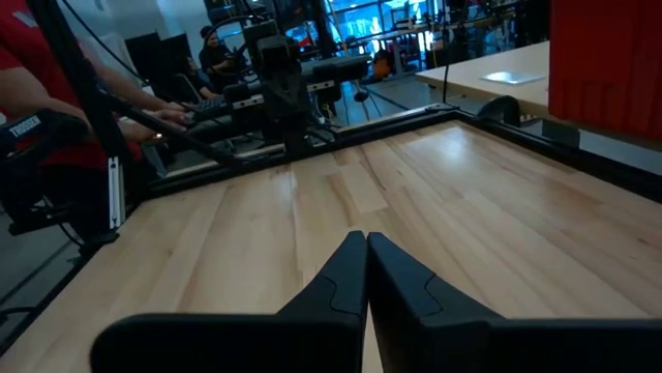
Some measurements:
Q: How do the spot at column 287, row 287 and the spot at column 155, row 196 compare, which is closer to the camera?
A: spot at column 287, row 287
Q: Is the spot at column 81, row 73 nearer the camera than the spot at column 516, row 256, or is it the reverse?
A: spot at column 516, row 256
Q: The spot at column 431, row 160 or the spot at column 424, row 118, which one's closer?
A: spot at column 431, row 160
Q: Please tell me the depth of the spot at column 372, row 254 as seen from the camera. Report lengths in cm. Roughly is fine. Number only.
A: 9
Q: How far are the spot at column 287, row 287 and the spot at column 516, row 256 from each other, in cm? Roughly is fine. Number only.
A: 24
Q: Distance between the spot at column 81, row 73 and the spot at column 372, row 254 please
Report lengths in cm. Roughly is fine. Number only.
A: 75
